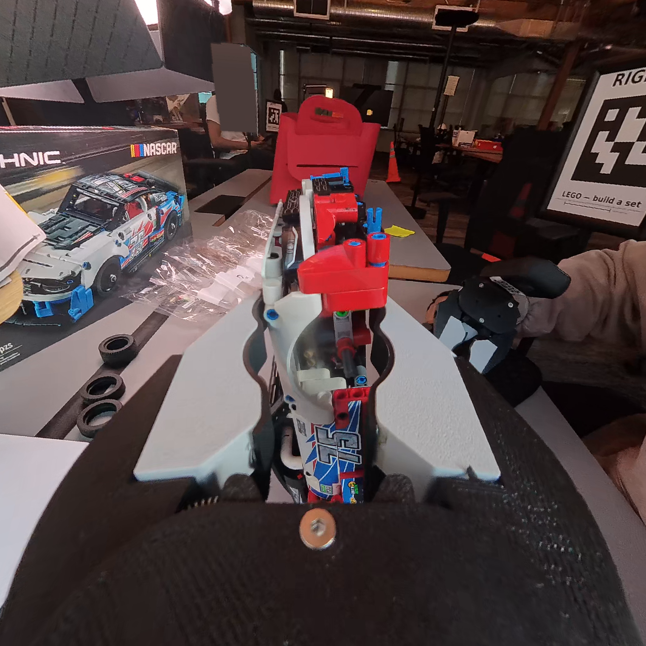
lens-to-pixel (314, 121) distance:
86.4cm
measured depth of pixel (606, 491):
31.8cm
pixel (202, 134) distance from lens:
314.5cm
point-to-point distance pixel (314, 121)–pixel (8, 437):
93.6cm
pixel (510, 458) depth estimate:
6.6cm
